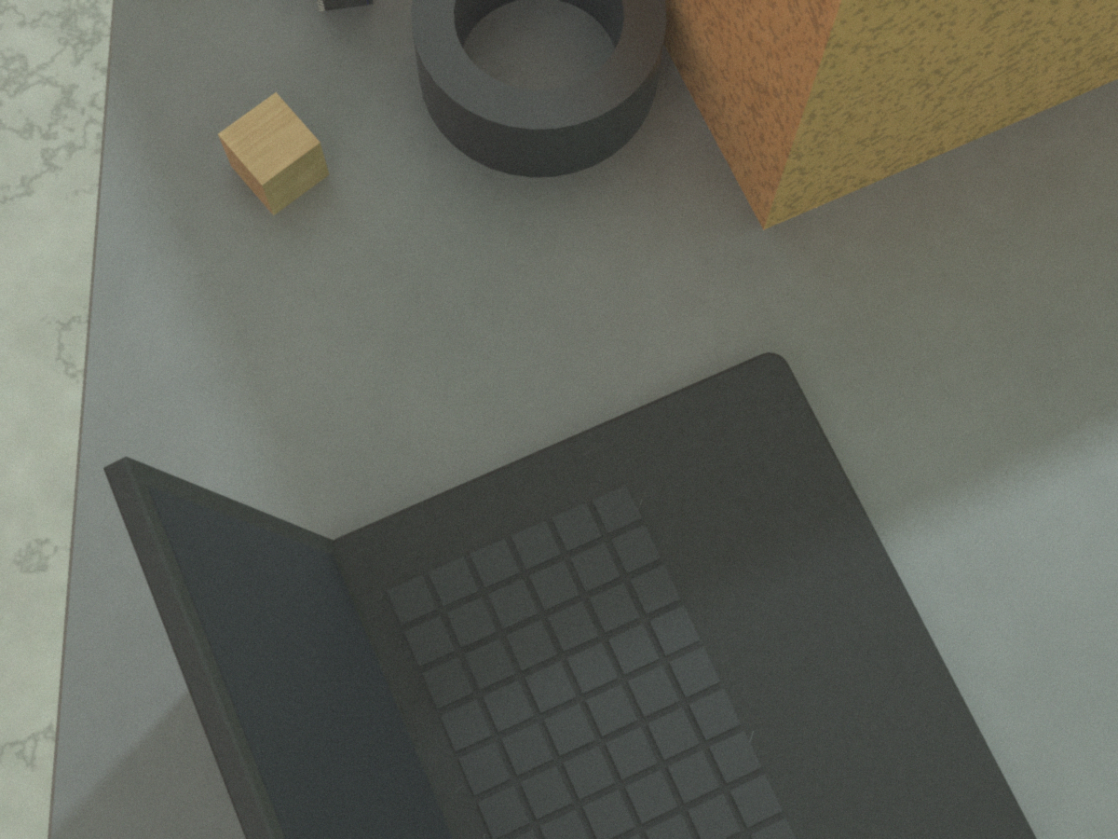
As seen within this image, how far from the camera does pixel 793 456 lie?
68.0 centimetres

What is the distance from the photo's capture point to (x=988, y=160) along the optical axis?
73.6 centimetres

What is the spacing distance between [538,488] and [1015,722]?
224mm

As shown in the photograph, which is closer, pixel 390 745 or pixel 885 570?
pixel 390 745

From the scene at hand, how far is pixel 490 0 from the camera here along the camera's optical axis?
0.745m

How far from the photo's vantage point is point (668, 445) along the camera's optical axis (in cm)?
68.1

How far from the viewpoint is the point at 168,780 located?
648 mm

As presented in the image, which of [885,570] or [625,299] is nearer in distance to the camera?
[885,570]

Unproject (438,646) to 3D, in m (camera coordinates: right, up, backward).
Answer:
(-0.050, -0.094, -0.653)

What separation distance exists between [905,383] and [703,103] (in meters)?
0.160

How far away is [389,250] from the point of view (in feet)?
2.357

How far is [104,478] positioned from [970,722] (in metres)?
0.382

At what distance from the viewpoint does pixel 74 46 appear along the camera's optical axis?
65.52 inches

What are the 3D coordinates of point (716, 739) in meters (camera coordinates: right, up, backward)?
(0.065, -0.131, -0.644)

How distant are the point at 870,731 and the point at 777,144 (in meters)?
0.247

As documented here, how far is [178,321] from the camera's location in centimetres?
70.7

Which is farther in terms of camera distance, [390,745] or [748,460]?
[748,460]
